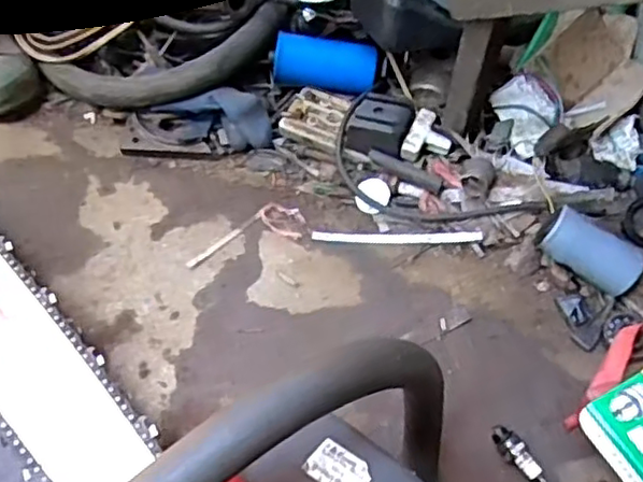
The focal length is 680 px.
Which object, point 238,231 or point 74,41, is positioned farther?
point 74,41

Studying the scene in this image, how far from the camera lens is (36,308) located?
0.519m

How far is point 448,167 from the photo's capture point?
0.591 meters

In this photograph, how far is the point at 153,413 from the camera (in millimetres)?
503

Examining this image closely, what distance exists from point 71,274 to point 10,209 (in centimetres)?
9.1

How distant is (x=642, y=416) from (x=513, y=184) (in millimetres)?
222

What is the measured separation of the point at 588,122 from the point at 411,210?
16.5 cm

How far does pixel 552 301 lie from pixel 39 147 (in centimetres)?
47.7

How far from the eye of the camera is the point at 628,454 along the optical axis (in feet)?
1.448

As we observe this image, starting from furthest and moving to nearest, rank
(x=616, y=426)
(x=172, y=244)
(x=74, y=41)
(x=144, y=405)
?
(x=74, y=41) > (x=172, y=244) > (x=144, y=405) > (x=616, y=426)

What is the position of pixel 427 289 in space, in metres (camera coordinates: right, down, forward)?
(0.087, 0.040, 0.560)

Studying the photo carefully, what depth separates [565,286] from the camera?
554mm

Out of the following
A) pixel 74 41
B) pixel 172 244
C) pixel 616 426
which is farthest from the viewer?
pixel 74 41

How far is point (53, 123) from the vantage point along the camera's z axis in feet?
2.133

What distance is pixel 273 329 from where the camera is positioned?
0.543 m

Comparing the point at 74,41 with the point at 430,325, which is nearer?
the point at 430,325

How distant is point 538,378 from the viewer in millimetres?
528

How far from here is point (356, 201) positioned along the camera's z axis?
1.962 feet

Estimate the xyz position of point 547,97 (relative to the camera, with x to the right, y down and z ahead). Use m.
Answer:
(0.187, -0.118, 0.563)

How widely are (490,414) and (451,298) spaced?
98mm

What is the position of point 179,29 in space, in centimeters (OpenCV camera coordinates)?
(-13.4, -19.9, 64.1)

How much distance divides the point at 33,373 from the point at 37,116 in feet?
0.914

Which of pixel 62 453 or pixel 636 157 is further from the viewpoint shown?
pixel 636 157
